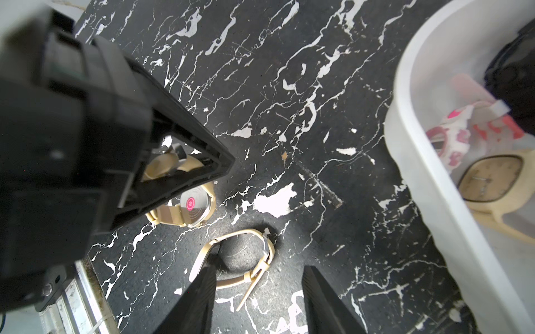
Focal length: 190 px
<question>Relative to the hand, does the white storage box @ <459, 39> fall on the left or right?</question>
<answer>right</answer>
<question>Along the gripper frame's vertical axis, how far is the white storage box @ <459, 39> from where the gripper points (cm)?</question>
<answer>up by 10.2 cm</answer>
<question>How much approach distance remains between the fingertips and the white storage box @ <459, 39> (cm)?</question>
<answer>about 6.7 cm</answer>
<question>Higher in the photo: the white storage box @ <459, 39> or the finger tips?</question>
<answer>the white storage box @ <459, 39></answer>
